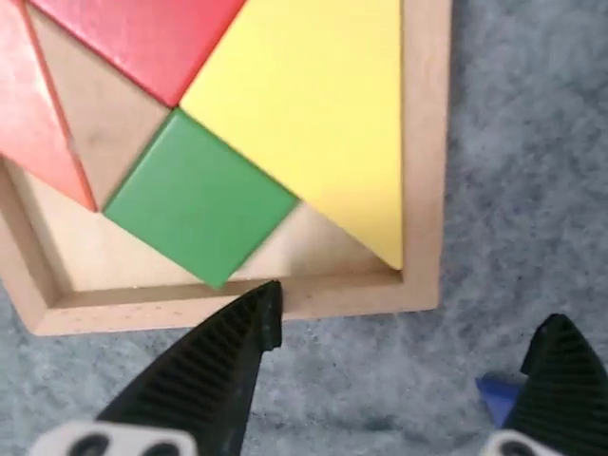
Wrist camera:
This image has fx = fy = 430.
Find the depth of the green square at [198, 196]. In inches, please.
It's roughly 4.4 inches from the lens.
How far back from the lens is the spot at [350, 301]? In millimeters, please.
Roughly 124 millimeters from the viewpoint.
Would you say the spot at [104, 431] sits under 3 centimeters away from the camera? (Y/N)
N
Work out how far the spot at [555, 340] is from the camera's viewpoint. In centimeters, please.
10.0 centimeters or so.
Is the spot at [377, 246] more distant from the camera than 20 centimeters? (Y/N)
N
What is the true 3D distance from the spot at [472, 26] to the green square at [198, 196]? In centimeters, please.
About 7.7 centimeters.
